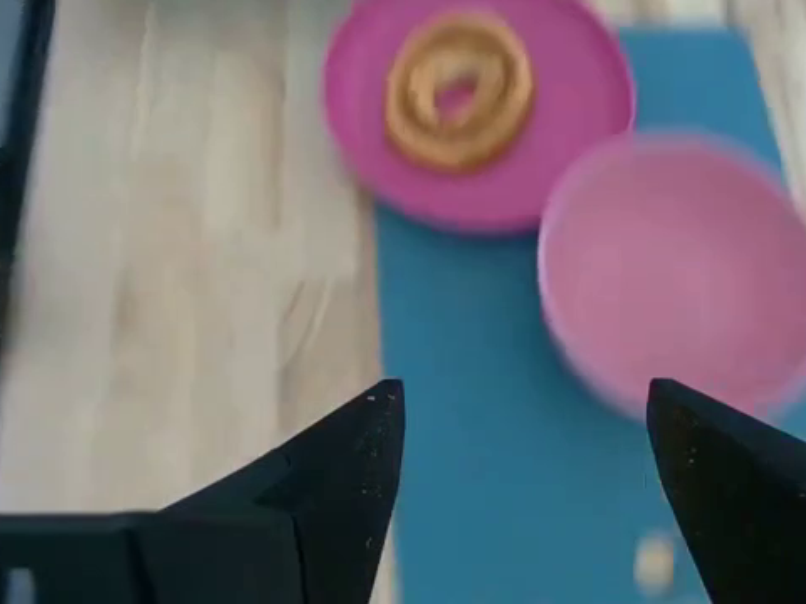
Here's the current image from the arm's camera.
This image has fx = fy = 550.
Poking the plate at pixel x=570, y=101 so it moves toward the image's vertical centre line: right or left side?
Answer: right
Taking x to grow rightward, would the offset dx = x_object - x_centre for the bowl at pixel x=687, y=277 be positive or negative?
Answer: positive
